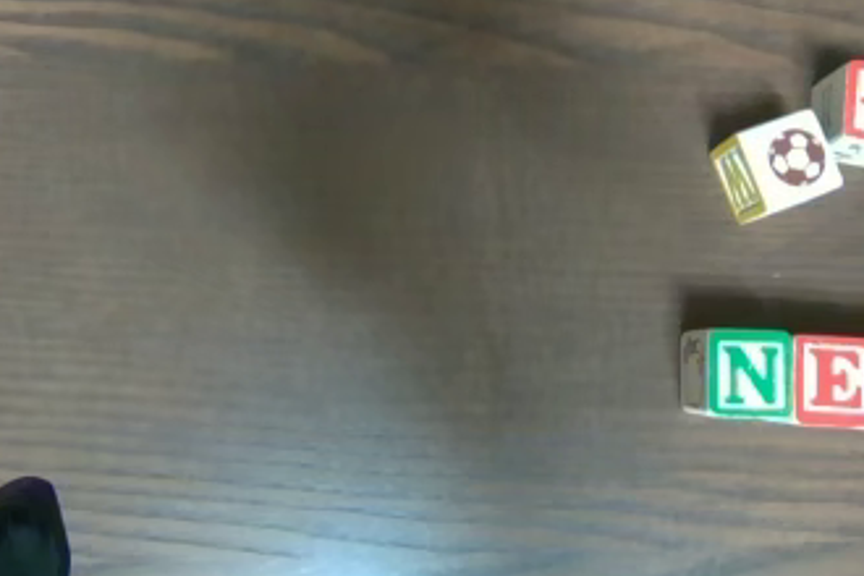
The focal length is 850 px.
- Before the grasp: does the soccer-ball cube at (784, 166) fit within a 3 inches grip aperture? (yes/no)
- Yes.
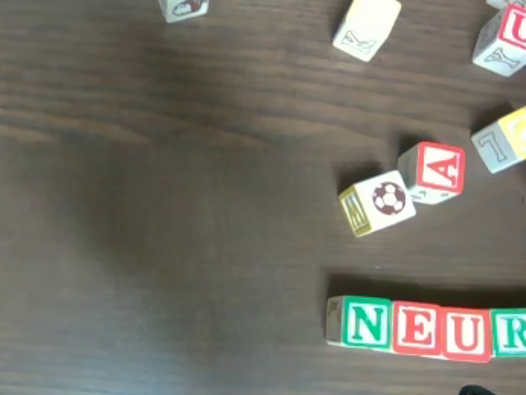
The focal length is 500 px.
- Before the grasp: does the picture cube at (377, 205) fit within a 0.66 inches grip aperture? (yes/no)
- No.
